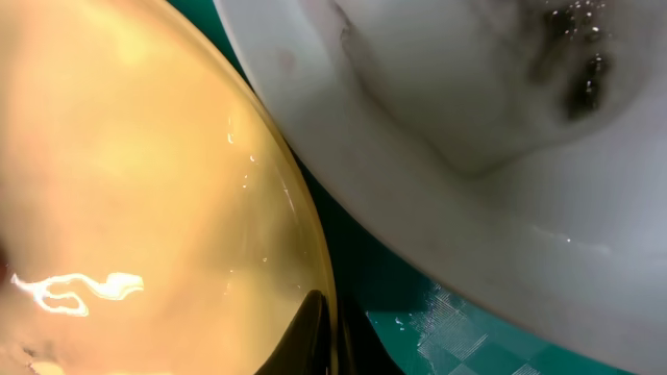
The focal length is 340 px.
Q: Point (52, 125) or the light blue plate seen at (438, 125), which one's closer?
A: the light blue plate seen at (438, 125)
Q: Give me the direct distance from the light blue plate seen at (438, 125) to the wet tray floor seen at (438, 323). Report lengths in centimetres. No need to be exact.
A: about 6 centimetres
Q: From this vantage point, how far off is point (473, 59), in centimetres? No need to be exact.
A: about 8 centimetres
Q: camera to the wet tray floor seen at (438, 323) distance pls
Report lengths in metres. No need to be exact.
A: about 0.10 metres
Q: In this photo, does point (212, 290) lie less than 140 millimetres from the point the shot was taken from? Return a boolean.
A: true
